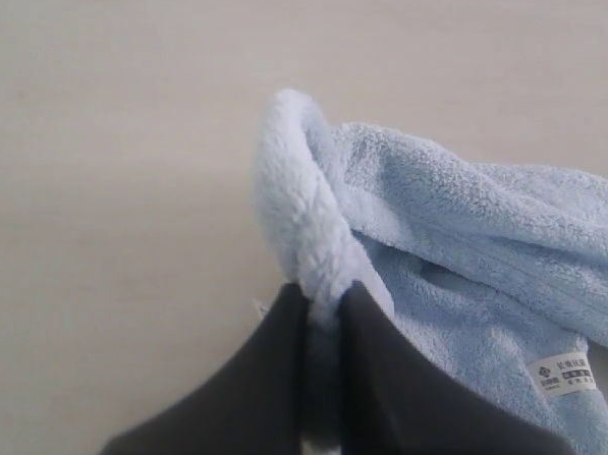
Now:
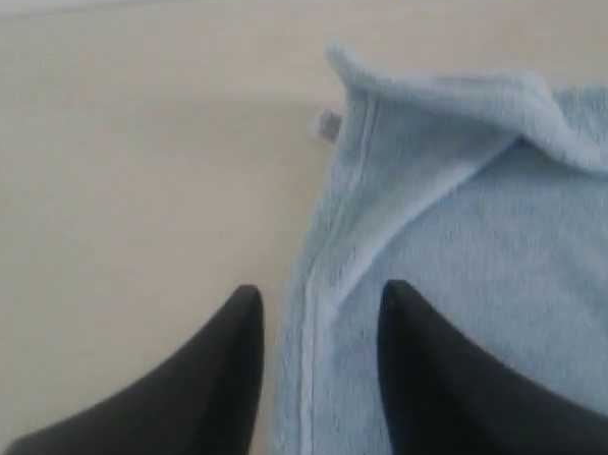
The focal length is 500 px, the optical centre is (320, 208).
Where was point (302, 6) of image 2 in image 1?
out of view
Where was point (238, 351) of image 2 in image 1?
on the gripper
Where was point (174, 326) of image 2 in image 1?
out of view
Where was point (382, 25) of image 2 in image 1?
out of view
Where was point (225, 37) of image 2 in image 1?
out of view
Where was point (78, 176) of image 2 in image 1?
out of view
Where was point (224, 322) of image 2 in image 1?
on the gripper
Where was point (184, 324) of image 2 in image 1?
out of view
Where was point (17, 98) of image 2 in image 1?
out of view
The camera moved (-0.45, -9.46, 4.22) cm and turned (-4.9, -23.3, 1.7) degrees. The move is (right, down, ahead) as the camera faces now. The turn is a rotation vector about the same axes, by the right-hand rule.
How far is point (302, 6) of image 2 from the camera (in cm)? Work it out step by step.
Match in image 1: out of view, so can't triangulate
Estimated depth ≈ 42.8 cm
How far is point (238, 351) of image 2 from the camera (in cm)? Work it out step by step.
Match in image 1: it moves with the camera, so can't triangulate
Estimated depth ≈ 8.3 cm
